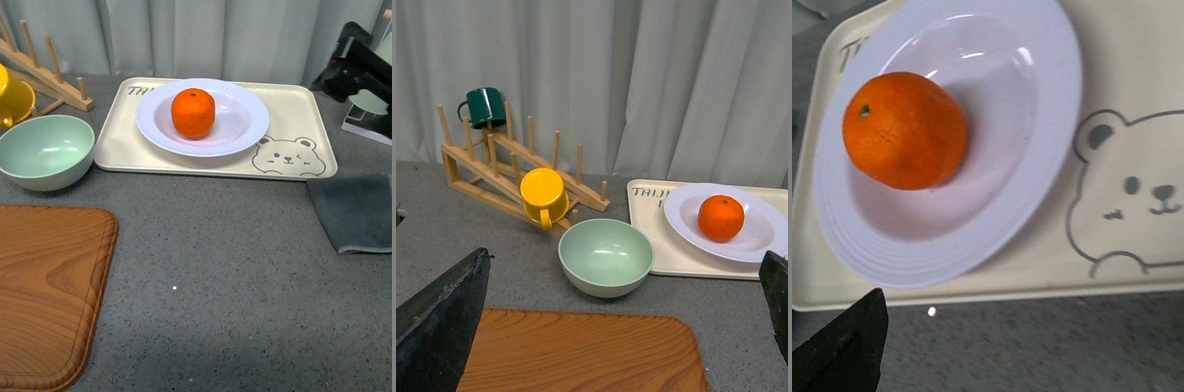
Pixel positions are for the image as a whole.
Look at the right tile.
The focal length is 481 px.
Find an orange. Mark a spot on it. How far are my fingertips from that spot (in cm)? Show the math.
Where the fingertips would meet: at (1071, 302), depth ≈ 10.0 cm
Orange: at (905, 130), depth ≈ 28.7 cm
Forward = object depth - fingertip depth = 28.7 - 10.0 = 18.7 cm
Right of the fingertips ≈ -8.5 cm
Down from the fingertips ≈ -6.1 cm
Straight-line distance = √(forward² + right² + down²) = √(18.7² + (-8.5)² + (-6.1)²) = 21.4 cm
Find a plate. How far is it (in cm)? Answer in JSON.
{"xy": [1034, 79], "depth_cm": 30.3}
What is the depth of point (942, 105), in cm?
30.6
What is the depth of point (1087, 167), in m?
0.287
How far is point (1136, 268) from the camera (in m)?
0.253
